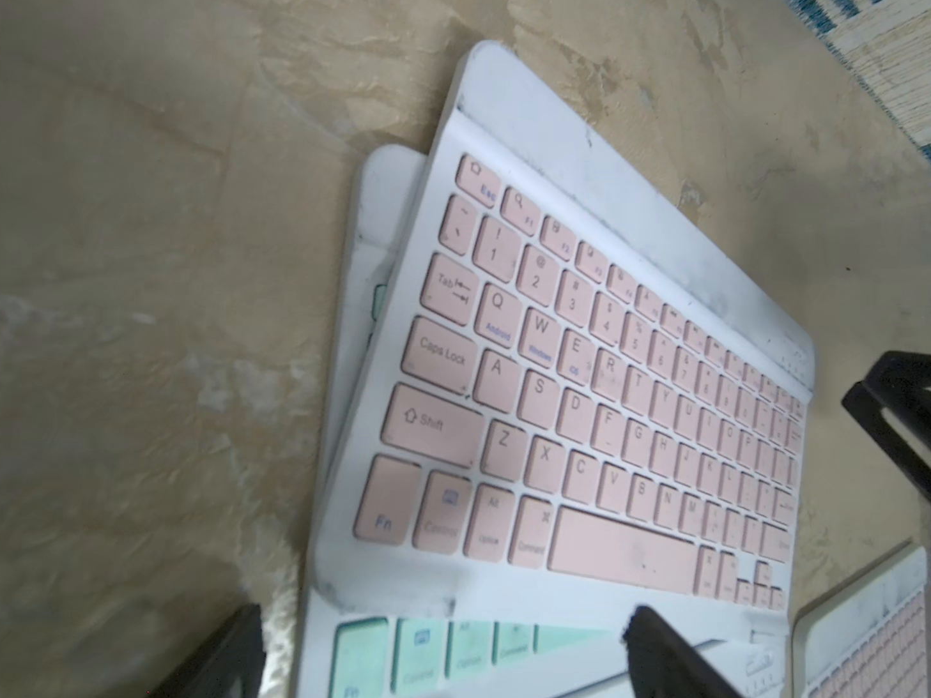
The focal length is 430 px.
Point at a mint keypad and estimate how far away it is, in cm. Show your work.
Location: (423, 654)
Edge pixels: (417, 693), (422, 619)
Size in pixels = √((422 - 417)² + (693 - 619)²) = 74 px
True size ≈ 1.9 cm
Depth = focal length · true size / size in pixels = 430 · 1.9 / 74 = 11.0 cm
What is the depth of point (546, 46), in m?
0.14
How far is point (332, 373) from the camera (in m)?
0.10
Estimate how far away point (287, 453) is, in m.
0.10
